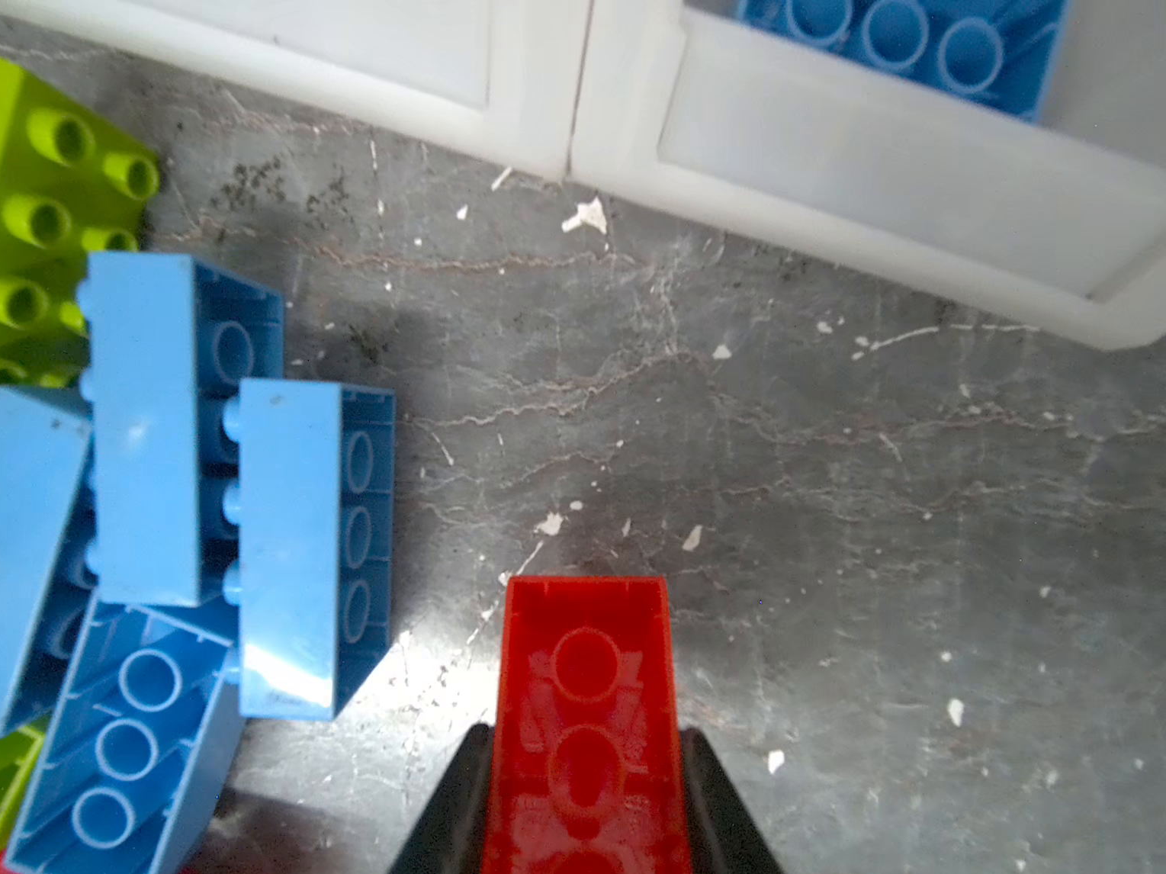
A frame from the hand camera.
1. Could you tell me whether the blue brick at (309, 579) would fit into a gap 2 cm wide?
No.
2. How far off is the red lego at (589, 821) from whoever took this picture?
7.7 cm.
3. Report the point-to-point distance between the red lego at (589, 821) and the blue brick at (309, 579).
6.7 cm.
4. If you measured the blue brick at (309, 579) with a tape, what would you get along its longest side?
6.3 cm.
